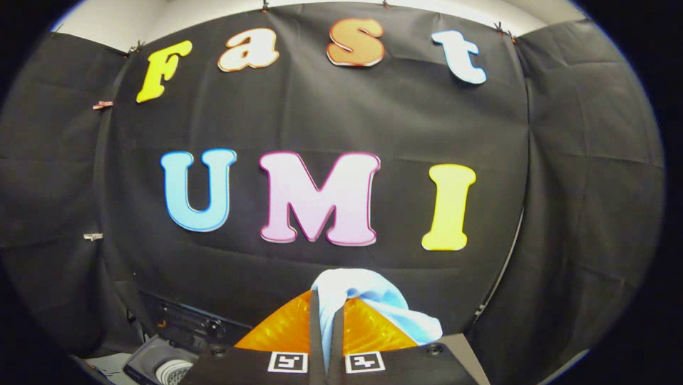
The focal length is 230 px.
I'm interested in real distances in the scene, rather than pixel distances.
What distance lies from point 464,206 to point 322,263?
0.49 metres

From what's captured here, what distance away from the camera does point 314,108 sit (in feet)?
2.17

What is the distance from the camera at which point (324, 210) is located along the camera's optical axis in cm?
68.3

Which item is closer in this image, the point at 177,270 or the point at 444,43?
the point at 444,43

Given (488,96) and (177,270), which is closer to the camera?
(488,96)

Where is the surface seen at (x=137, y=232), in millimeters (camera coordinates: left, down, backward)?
(878, 199, -705)

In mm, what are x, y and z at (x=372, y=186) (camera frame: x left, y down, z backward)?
(-90, -19, -674)

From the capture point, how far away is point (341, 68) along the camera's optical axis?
25.41 inches

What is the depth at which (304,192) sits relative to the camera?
68.1 centimetres

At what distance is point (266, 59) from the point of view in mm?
647

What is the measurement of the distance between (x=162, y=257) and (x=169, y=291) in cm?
19.4

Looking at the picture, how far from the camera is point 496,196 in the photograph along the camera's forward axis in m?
0.66

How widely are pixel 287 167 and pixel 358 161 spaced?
0.686ft

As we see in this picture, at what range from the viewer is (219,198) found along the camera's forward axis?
68.8 centimetres

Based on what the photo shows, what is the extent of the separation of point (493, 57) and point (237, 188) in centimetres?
109.7

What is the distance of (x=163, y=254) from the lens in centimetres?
70.8
